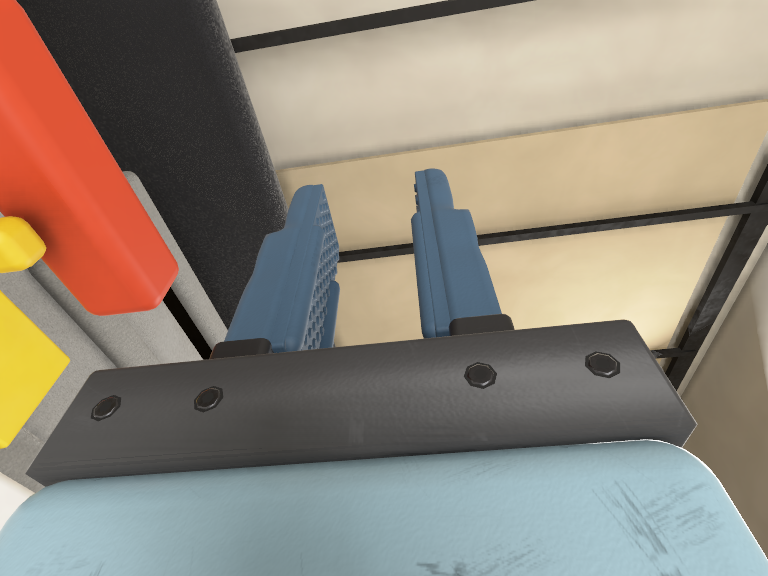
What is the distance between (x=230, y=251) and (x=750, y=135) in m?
1.746

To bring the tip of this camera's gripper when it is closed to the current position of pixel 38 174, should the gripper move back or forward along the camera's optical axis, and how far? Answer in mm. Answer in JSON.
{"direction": "forward", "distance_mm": 34}

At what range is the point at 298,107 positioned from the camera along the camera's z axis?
1.291 m

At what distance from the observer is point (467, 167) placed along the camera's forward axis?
137.0 centimetres

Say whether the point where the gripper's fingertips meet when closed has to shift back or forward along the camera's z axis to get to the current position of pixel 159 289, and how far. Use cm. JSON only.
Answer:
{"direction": "forward", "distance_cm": 9.4}

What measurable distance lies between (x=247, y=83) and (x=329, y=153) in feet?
1.045

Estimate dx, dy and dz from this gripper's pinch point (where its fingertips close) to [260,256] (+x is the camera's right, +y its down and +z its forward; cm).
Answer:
(-3.1, 2.0, -3.8)

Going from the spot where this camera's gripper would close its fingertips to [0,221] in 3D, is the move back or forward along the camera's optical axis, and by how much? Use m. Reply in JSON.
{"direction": "forward", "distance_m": 0.029}

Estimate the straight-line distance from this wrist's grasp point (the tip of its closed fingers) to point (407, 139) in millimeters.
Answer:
1296

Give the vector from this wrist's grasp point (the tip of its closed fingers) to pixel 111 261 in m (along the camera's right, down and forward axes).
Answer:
(-0.142, 0.014, 0.068)

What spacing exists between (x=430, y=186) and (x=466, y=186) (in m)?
1.353

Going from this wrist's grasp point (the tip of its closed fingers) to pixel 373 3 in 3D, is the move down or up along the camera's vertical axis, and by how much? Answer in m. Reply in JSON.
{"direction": "up", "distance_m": 0.747}

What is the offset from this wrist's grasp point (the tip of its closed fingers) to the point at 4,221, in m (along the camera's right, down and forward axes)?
(-0.163, -0.001, 0.029)

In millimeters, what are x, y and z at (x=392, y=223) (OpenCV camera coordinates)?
(31, -239, 1513)

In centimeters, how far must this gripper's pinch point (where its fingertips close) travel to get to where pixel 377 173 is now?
128.4

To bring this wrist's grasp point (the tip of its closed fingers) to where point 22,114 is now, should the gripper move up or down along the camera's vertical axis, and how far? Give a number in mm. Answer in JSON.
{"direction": "up", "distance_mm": 45}

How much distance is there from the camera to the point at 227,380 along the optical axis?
0.068 meters

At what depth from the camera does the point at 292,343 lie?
88 millimetres

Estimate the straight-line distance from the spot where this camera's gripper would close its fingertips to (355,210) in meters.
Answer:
1.354

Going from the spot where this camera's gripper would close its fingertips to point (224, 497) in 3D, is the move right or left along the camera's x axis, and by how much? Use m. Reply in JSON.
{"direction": "left", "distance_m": 0.017}
